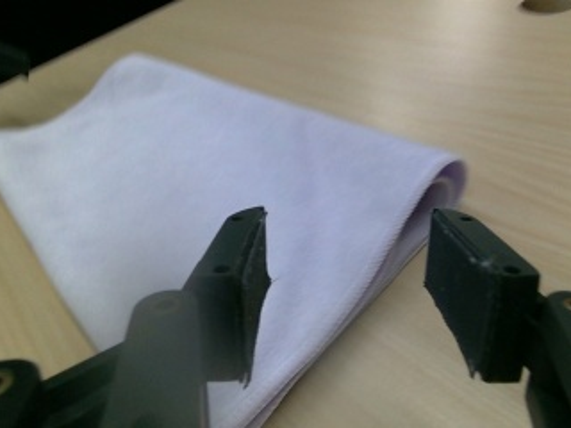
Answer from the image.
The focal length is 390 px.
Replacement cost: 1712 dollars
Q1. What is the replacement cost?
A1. The replacement cost is 1712 dollars.

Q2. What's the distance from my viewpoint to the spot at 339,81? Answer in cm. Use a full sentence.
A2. The spot at 339,81 lies at roughly 33.7 centimeters from the camera.

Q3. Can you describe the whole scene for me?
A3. A pale, slightly lavender-looking cloth is folded over on a light surface with a wood-grain pattern. Two black gripper fingers reach in from the bottom of the view, one on the left and one on the right. A dark area fills the top left corner.

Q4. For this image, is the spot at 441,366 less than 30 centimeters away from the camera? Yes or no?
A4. Yes.

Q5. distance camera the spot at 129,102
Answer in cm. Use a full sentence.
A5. The camera's distance to the spot at 129,102 comes out to 38.5 centimeters.

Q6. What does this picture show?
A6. A folded, pale cloth lies on a light wood-grain surface, with the black fingers of a gripper in the foreground.

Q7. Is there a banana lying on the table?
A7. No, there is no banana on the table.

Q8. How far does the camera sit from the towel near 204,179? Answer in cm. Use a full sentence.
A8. In this image, the depth of the towel near 204,179 is roughly 27.6 centimeters.

